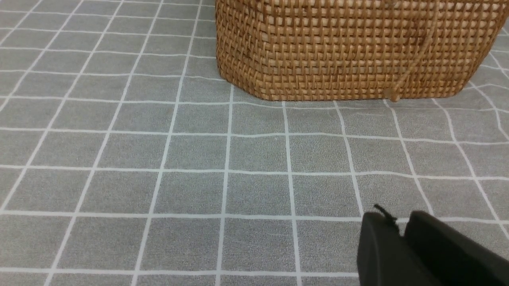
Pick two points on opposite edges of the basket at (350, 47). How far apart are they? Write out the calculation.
Real size ≈ 23.0 cm
Edge pixels: (216, 50), (489, 50)
Size in the image = 489 - 216 = 273 px
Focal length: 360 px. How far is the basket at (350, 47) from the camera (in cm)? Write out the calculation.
Depth = focal length · real size / size in the image = 360 · 23.0 / 273 = 30.3 cm
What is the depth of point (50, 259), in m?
0.200
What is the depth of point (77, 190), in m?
0.235
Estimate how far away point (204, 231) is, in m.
0.219
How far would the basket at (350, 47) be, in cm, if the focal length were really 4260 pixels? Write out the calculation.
Depth = focal length · real size / size in the image = 4260 · 23.0 / 273 = 358.9 cm
